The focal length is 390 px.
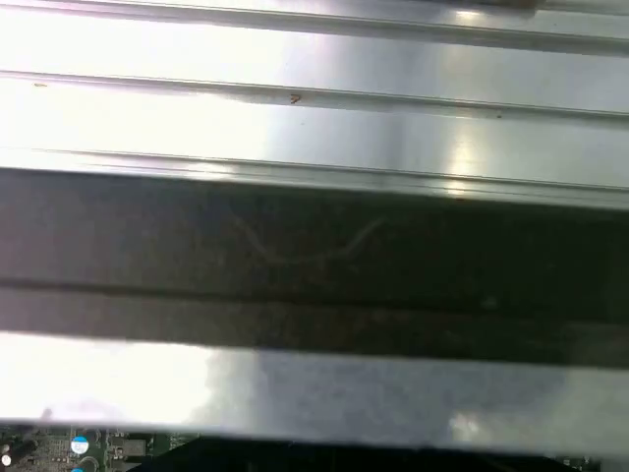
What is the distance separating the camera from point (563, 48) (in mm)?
208

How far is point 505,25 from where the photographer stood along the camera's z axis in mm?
208

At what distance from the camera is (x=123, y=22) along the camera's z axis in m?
0.206

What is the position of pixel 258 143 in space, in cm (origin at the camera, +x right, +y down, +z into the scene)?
(-3.0, -5.2, 20.8)

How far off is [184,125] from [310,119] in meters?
0.067

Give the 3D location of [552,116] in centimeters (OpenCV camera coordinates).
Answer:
(12.9, -6.7, 20.9)

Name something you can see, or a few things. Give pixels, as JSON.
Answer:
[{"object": "case wall", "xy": [314, 256]}]

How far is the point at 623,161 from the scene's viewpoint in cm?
20.7

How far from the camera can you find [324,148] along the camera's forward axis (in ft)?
0.683

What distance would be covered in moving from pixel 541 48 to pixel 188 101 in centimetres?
19.3

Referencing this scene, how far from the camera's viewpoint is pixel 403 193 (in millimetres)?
209

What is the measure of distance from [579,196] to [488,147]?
0.182 ft

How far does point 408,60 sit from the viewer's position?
8.20 inches

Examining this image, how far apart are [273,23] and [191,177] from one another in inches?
3.72

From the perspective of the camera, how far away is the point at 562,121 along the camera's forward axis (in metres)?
0.208
